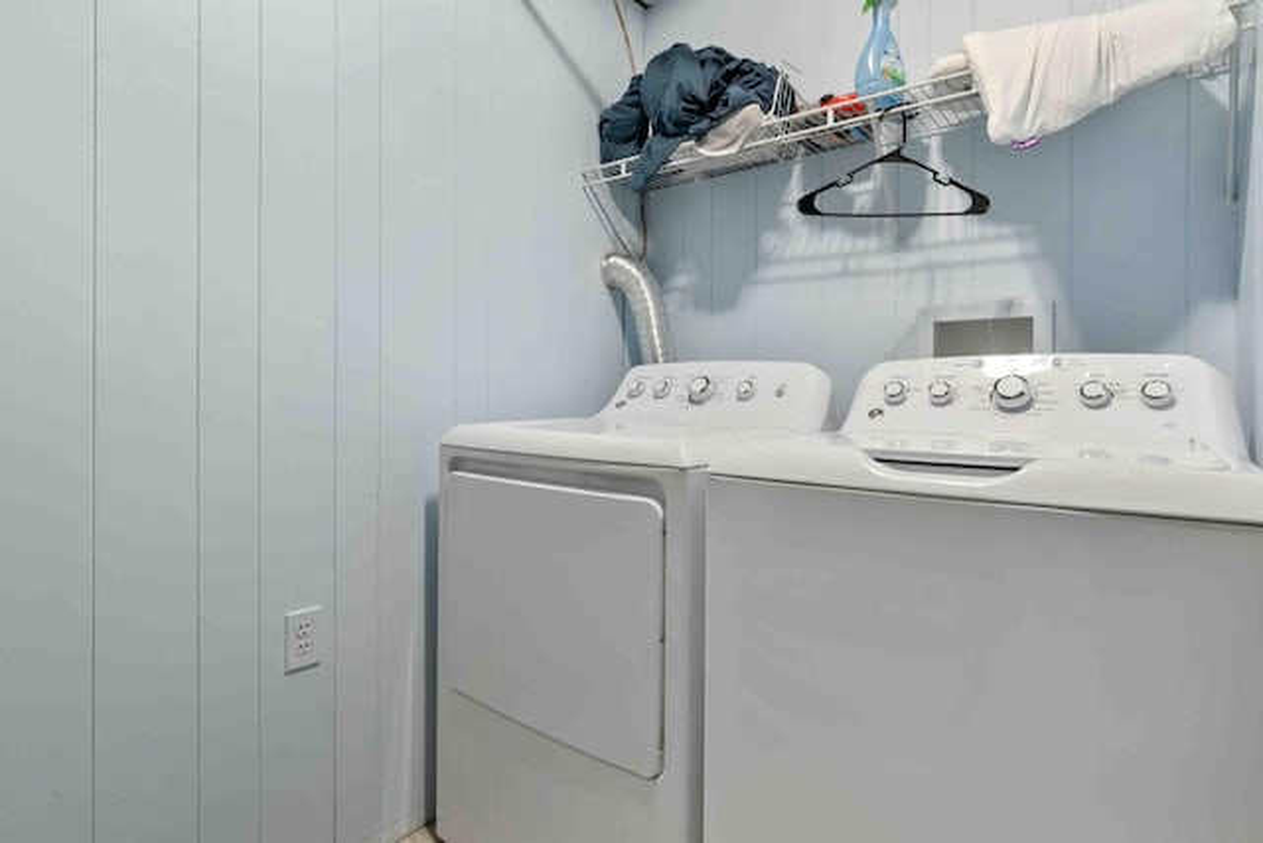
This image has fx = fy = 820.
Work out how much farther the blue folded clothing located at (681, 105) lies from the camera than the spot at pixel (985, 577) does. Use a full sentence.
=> In this image, the blue folded clothing located at (681, 105) is behind the spot at pixel (985, 577) by roughly 78 cm.
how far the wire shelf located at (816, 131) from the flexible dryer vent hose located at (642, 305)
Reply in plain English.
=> Straight-line distance, the wire shelf located at (816, 131) to the flexible dryer vent hose located at (642, 305): 60 cm.
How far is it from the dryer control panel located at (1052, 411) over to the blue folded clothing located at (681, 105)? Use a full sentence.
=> The 3D distance between the dryer control panel located at (1052, 411) and the blue folded clothing located at (681, 105) comes to 99 cm.
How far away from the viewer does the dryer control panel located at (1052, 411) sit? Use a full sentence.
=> The distance from the camera to the dryer control panel located at (1052, 411) is 132 cm.
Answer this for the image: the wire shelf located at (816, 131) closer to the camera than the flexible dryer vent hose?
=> yep
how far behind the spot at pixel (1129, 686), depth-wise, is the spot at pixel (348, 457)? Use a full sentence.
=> Along the optical axis, the spot at pixel (348, 457) is offset behind the spot at pixel (1129, 686) by 67 cm.
